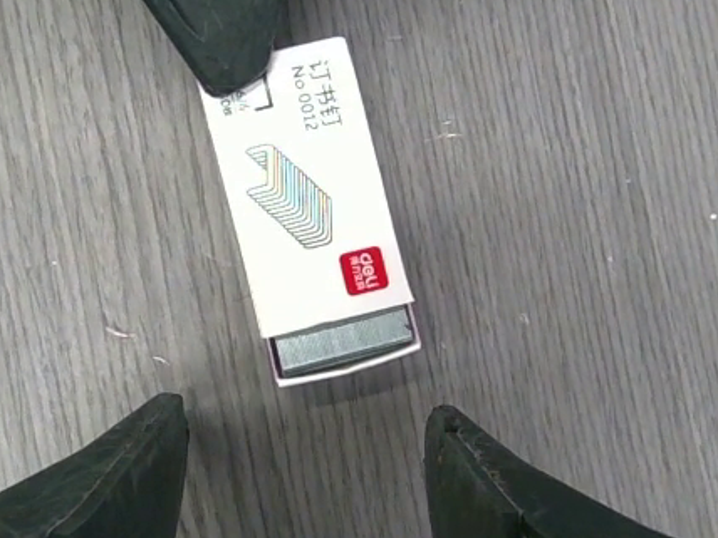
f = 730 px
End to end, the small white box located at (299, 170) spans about 6.3 cm.
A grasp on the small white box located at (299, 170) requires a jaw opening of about 3.0 cm.
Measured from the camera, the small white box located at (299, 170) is 14.2 cm away.
